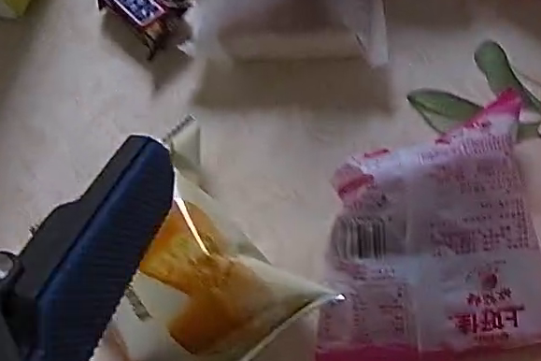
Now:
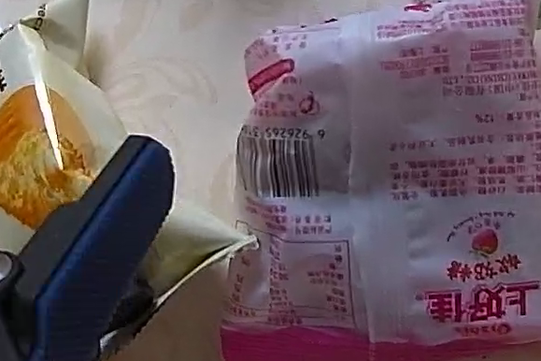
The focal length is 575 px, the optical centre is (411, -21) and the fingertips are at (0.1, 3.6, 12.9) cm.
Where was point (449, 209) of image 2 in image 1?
[466, 261]
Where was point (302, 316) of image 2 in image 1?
[373, 338]
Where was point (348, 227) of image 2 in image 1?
[405, 275]
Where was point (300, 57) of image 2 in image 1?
[377, 174]
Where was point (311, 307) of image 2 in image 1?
[380, 330]
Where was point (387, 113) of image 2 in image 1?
[428, 204]
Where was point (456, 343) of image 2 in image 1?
[474, 348]
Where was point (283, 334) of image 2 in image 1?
[361, 351]
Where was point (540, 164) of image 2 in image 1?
[520, 230]
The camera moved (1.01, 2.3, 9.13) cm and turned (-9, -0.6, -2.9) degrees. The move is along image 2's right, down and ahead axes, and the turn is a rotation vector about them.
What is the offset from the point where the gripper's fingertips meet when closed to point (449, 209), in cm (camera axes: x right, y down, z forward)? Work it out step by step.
Match in image 1: (466, 261)
Lens distortion: too large to triangulate
Depth: about 13.1 cm
Right of the camera: about 0.9 cm
Down from the camera: about 5.6 cm
From the fingertips = (right, down, depth) - fingertips = (0.9, 5.6, 13.1) - (0.1, 3.6, 12.9) = (0.8, 2.0, 0.2) cm
Between the fingers? no
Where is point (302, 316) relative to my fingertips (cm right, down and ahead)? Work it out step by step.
Match in image 1: (373, 338)
Lens distortion: too large to triangulate
Depth: about 12.6 cm
Right of the camera: about -2.8 cm
Down from the camera: about 8.6 cm
From the fingertips = (right, down, depth) - fingertips = (-2.8, 8.6, 12.6) - (0.1, 3.6, 12.9) = (-2.9, 5.0, -0.3) cm
Between the fingers? no
